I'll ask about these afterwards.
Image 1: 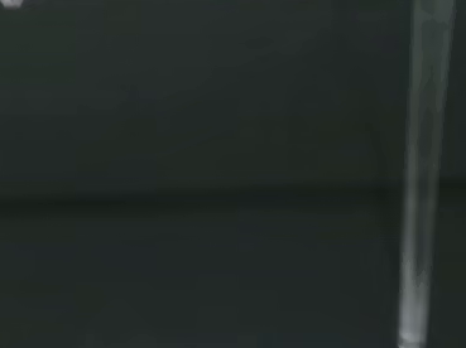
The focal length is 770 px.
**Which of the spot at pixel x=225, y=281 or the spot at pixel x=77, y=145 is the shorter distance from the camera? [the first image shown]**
the spot at pixel x=225, y=281

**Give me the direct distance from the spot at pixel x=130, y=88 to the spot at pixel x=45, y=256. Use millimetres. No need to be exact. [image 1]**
197 mm

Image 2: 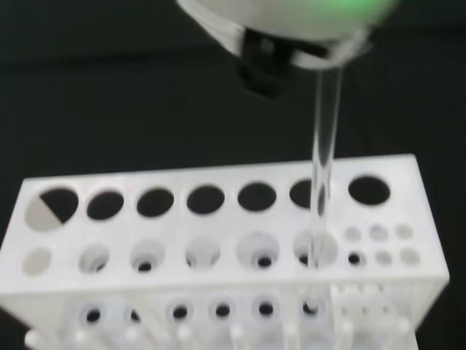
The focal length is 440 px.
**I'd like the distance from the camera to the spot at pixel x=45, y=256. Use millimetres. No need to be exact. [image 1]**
545 mm

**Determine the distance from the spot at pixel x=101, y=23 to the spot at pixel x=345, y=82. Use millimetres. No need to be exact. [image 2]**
279 mm

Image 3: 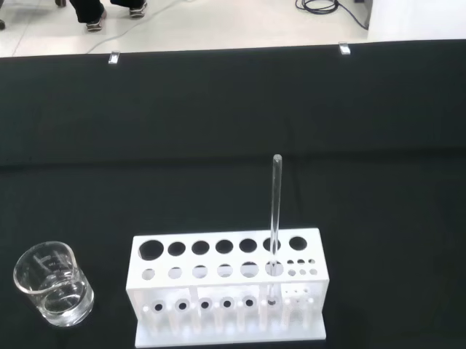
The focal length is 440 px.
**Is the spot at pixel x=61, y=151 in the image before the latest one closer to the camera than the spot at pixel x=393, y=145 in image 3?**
yes

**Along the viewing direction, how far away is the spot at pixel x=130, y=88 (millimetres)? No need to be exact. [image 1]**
684 mm

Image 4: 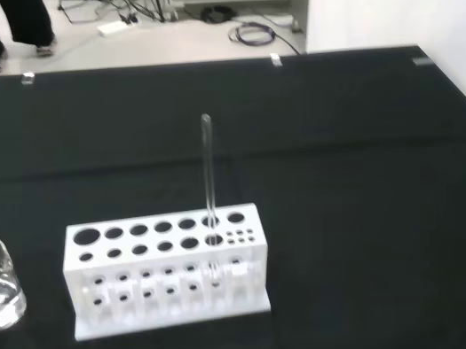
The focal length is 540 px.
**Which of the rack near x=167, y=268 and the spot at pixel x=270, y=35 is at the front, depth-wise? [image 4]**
the rack near x=167, y=268

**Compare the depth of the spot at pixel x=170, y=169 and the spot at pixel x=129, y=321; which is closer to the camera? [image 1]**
the spot at pixel x=129, y=321

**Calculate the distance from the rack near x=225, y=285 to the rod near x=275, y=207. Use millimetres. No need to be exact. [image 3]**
118 mm

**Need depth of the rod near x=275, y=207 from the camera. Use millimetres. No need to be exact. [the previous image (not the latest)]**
447 mm

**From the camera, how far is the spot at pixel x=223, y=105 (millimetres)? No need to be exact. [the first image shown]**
658 mm

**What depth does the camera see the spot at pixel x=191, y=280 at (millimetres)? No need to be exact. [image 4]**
668 mm

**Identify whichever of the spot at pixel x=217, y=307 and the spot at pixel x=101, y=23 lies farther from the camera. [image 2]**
the spot at pixel x=101, y=23

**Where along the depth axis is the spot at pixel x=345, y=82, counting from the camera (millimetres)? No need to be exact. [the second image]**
409 mm

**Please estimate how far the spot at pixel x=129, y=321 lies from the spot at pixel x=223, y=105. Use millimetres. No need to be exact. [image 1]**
230 mm

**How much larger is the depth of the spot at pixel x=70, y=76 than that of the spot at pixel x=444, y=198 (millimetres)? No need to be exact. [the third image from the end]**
124 mm

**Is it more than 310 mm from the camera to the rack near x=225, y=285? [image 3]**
yes

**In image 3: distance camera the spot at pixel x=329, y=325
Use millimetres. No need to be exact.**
553 mm

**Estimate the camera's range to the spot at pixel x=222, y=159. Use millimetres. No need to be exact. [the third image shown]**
752 mm

